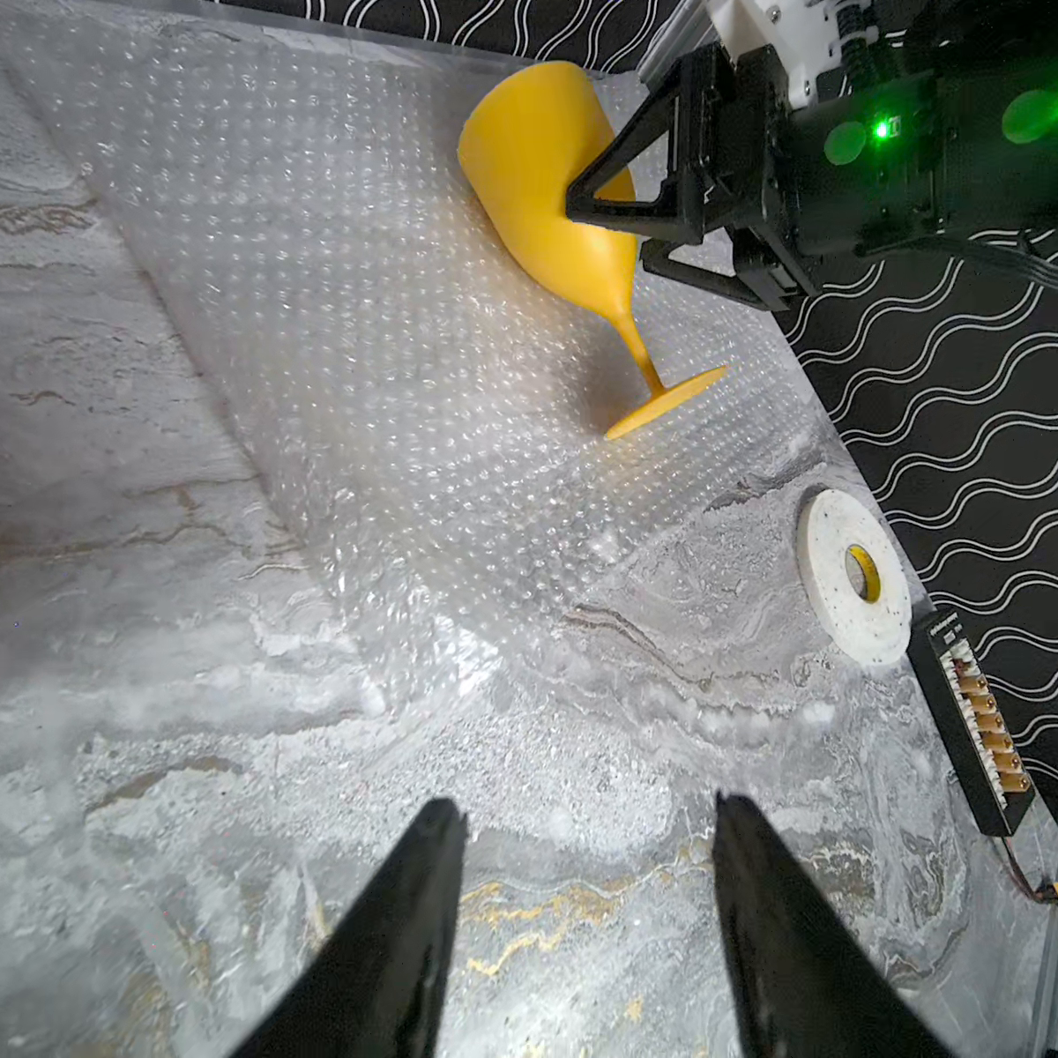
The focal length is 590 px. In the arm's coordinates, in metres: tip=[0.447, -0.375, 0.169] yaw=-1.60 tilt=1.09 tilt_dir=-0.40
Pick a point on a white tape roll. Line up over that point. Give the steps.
White tape roll: pixel (839, 534)
Spot straight below the gripper: (345, 848)
Offset right in the image ~ 0.317 m
Offset up in the image ~ 0.196 m
Image right, in the arm's axes = (cos(yaw), sin(yaw)) = (cos(-1.60), sin(-1.60)) = (-0.029, -1.000)
Image up, in the arm's axes = (-sin(yaw), cos(yaw)) = (1.000, -0.029)
Move = offset right * image right + offset up * image up = 0.317 * (-0.029, -1.000) + 0.196 * (1.000, -0.029) = (0.187, -0.323) m
Goal = tip + move = (0.447, -0.375) + (0.187, -0.323) = (0.634, -0.698) m
Length of the move = sqrt(0.187**2 + (-0.323)**2) = 0.373 m
Lined up before the move (within 0.02 m)? 0.373 >= 0.02, so no
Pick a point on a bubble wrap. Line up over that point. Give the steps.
Bubble wrap: pixel (422, 391)
Spot straight below the gripper: (345, 848)
Offset right in the image ~ -0.002 m
Offset up in the image ~ 0.179 m
Image right, in the arm's axes = (cos(yaw), sin(yaw)) = (cos(-1.60), sin(-1.60)) = (-0.029, -1.000)
Image up, in the arm's axes = (-sin(yaw), cos(yaw)) = (1.000, -0.029)
Move = offset right * image right + offset up * image up = -0.002 * (-0.029, -1.000) + 0.179 * (1.000, -0.029) = (0.179, -0.003) m
Goal = tip + move = (0.447, -0.375) + (0.179, -0.003) = (0.626, -0.378) m
Length of the move = sqrt(0.179**2 + (-0.003)**2) = 0.179 m
Lined up before the move (within 0.02 m)? 0.179 >= 0.02, so no
